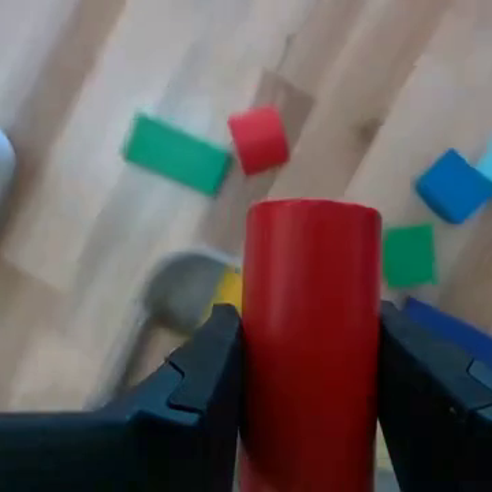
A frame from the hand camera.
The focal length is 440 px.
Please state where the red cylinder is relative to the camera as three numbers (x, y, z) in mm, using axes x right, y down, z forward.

(9, 10, 82)

